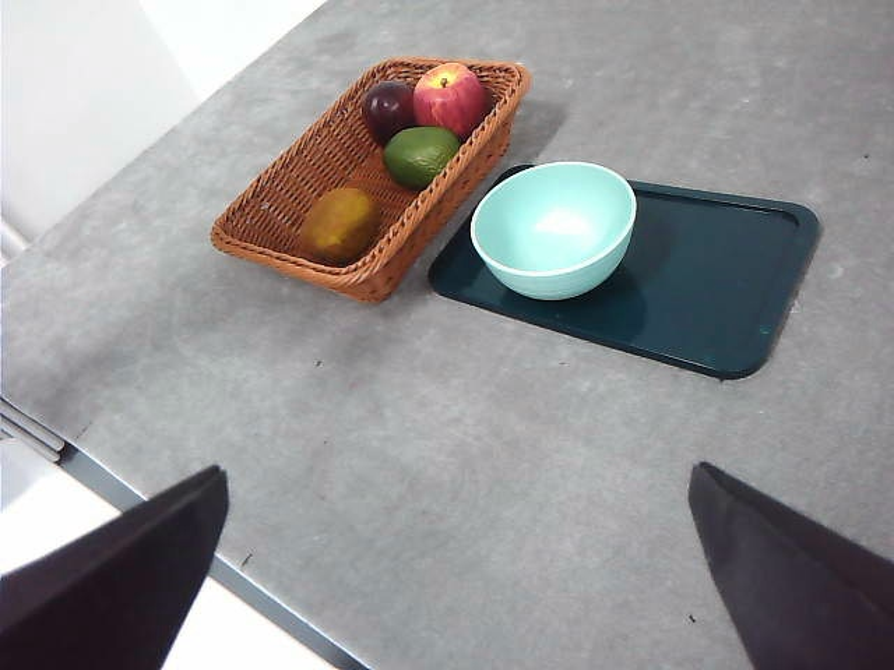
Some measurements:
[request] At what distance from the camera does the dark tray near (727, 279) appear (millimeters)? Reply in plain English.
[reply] Looking through the camera, the dark tray near (727, 279) is about 446 millimeters away.
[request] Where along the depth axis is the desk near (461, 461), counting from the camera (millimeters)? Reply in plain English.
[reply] Measured from the camera, the desk near (461, 461) is 415 millimeters away.
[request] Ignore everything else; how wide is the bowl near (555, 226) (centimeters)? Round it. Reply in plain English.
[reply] In reality, the bowl near (555, 226) is 12 centimeters wide.
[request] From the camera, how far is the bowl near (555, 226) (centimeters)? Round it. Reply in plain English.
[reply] In camera coordinates, the bowl near (555, 226) has a depth of 51 centimeters.
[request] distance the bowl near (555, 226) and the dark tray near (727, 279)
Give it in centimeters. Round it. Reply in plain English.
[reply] Taking depth into account, the bowl near (555, 226) and the dark tray near (727, 279) are 14 centimeters apart.
